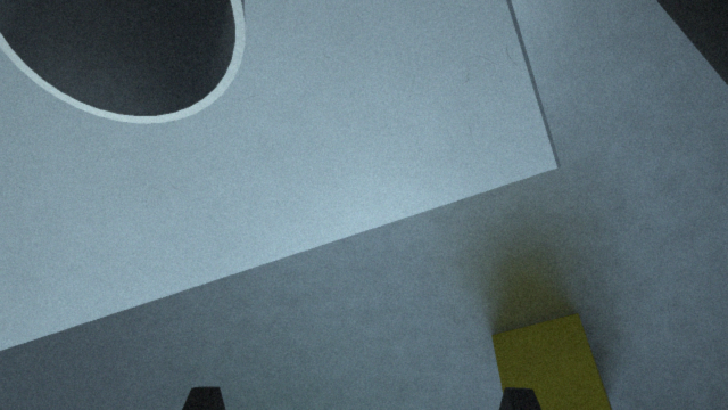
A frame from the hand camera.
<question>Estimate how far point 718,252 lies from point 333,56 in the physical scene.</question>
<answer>Best guess: 135 centimeters.</answer>
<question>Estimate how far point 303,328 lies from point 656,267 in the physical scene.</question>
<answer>Best guess: 88 centimeters.</answer>
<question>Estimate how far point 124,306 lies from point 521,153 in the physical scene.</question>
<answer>Best guess: 28 centimeters.</answer>
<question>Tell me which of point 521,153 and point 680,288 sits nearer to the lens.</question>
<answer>Should be point 521,153.</answer>
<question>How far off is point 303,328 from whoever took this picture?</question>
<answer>Around 152 centimeters.</answer>
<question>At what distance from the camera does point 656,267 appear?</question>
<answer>That's 136 centimeters.</answer>
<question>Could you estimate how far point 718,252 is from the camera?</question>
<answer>133 centimeters or so.</answer>
